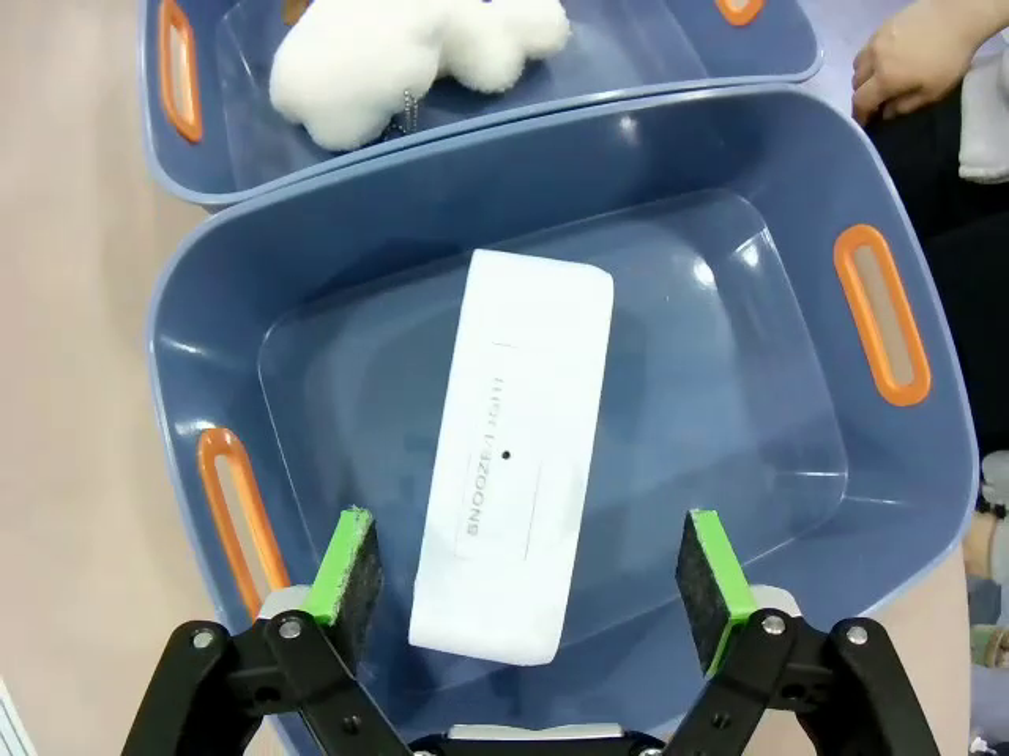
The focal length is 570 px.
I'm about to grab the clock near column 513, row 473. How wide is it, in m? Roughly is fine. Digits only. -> 0.05
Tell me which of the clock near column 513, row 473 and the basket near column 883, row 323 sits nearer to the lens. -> clock
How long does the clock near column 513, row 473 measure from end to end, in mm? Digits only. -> 129
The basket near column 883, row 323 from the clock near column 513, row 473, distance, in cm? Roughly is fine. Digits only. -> 18
